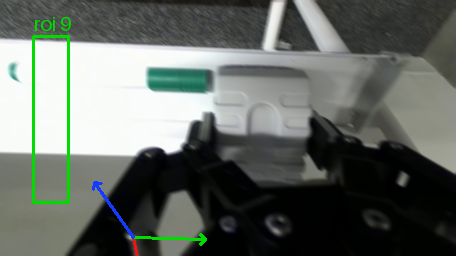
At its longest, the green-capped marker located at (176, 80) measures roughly 42mm.
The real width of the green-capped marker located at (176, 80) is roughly 17mm.
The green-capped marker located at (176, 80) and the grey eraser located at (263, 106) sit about 65mm from each other.
